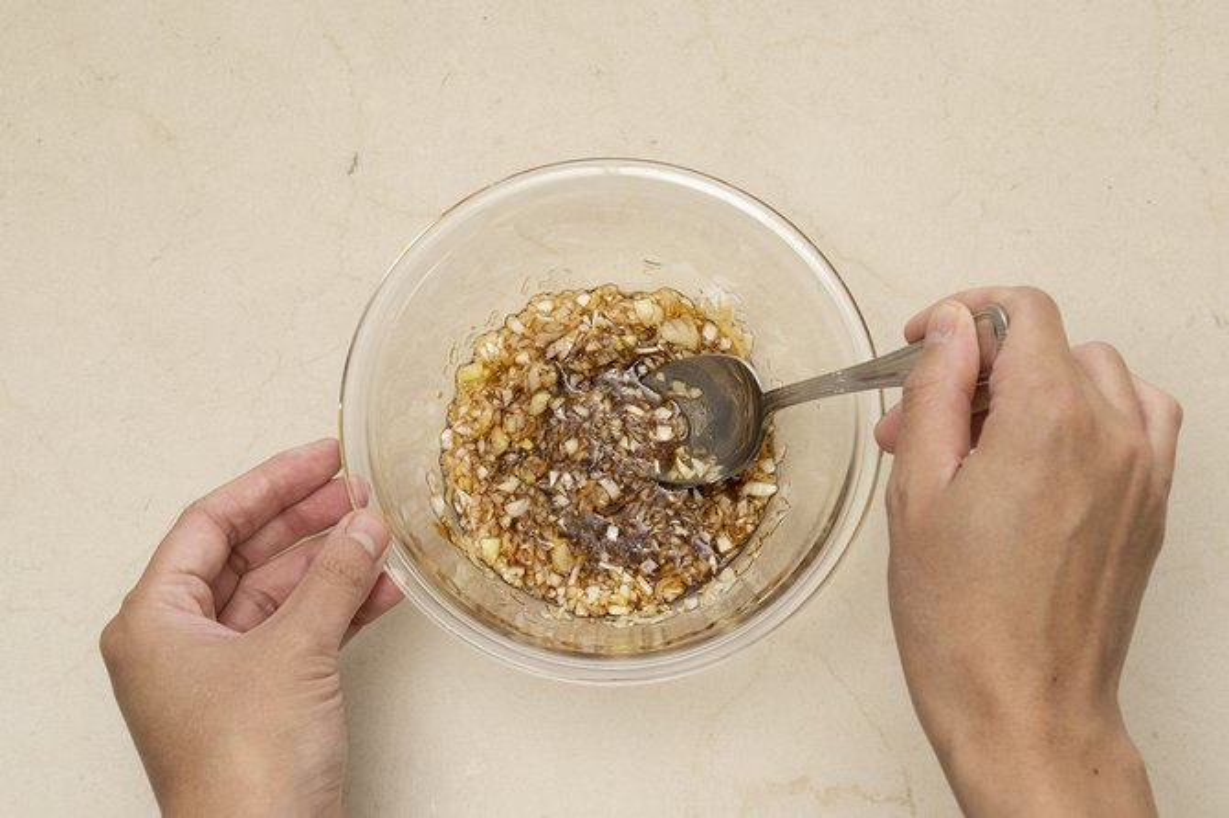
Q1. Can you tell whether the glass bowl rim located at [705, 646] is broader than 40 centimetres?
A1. Nope

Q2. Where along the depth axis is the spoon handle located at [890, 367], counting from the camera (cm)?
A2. 50.7

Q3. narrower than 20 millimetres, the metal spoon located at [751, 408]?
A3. Nope

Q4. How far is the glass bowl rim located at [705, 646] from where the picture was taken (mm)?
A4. 547

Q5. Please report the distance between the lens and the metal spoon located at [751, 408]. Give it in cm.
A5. 55.8

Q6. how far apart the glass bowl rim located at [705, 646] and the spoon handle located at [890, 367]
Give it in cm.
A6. 11.5

